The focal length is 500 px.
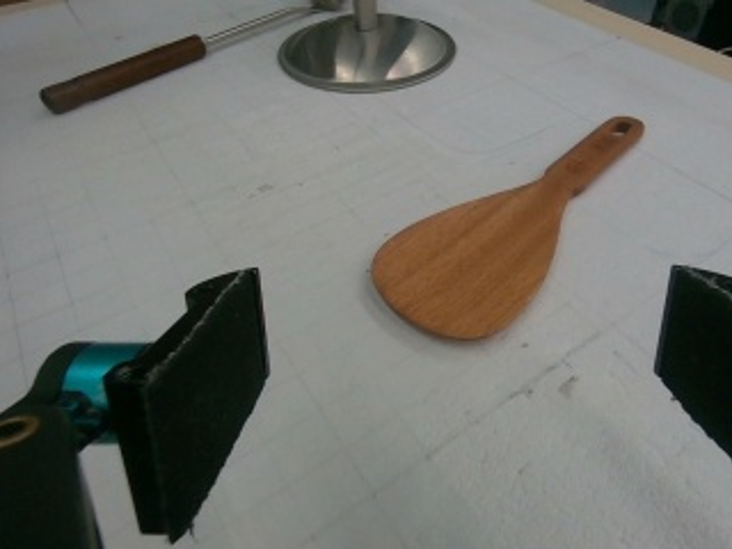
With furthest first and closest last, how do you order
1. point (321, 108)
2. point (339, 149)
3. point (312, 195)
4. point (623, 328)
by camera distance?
point (321, 108) → point (339, 149) → point (312, 195) → point (623, 328)

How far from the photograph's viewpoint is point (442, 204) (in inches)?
10.91

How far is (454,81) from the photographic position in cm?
37.4

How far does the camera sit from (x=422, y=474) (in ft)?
0.584

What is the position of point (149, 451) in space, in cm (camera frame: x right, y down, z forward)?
(-2.7, 2.3, 6.6)

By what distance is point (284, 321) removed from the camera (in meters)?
0.231

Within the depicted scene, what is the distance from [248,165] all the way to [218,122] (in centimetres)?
6.1

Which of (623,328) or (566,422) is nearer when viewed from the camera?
(566,422)

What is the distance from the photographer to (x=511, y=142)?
0.314 m

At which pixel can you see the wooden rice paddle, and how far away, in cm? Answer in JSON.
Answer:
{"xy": [490, 250], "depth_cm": 24.1}

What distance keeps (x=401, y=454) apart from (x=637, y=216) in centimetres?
18.3

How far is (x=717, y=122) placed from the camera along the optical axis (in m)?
0.315

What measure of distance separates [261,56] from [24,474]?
0.423 m

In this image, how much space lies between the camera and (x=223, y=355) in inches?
3.26

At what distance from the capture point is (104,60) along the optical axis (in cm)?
43.5

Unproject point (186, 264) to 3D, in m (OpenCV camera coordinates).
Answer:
(-0.090, -0.005, 0.261)

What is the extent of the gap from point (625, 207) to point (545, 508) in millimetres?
175

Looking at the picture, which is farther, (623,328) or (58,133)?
(58,133)
